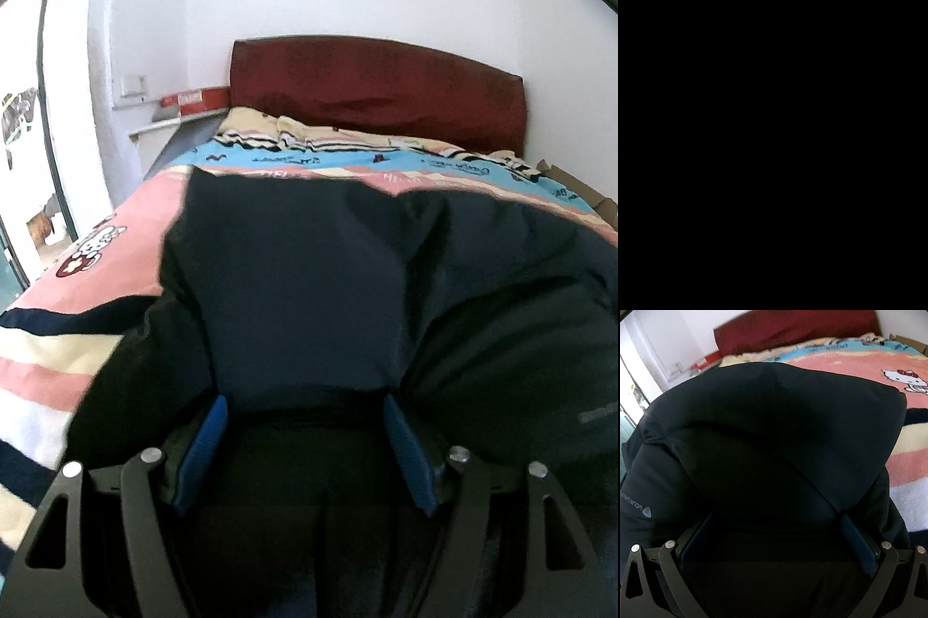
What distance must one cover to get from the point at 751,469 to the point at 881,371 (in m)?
0.46

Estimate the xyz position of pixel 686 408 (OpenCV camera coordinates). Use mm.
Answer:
(-65, -42, 90)

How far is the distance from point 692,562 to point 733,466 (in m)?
0.07

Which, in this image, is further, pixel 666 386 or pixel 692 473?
pixel 666 386

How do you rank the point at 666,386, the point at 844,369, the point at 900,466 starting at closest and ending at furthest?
the point at 900,466 < the point at 844,369 < the point at 666,386

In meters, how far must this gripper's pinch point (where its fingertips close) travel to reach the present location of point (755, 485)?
0.04

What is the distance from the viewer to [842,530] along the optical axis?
0.10m

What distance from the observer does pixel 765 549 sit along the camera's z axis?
0.09 meters

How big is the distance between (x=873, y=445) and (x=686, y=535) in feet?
0.45

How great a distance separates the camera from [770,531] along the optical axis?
0.10 metres

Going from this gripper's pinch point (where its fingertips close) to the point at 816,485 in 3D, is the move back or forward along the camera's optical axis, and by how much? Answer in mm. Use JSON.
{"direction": "back", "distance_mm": 30}

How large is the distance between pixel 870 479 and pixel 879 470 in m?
0.01

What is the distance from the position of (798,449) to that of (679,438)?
9.1 centimetres

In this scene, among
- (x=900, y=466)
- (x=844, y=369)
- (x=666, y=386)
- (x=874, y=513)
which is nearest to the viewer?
(x=874, y=513)

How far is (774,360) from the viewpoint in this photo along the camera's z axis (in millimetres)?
683

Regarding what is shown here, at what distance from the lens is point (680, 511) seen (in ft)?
0.31

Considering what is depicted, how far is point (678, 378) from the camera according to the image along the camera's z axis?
3.071ft

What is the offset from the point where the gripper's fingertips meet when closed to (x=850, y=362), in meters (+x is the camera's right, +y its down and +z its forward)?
(0.255, -0.406, 0.240)

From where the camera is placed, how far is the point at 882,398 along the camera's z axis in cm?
7.5

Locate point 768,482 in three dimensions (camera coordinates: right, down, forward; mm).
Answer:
(-4, 12, 97)

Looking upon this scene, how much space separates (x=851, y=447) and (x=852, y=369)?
39.3 cm

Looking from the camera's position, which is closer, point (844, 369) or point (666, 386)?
point (844, 369)

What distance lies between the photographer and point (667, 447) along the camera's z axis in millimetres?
103

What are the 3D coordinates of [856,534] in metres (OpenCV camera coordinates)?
(0.053, 0.045, 0.076)

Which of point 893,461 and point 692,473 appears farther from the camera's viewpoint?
point 893,461

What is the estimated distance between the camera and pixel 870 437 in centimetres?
8.1

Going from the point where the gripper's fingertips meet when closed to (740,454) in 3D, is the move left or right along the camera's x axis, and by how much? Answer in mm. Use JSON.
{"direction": "left", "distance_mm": 28}
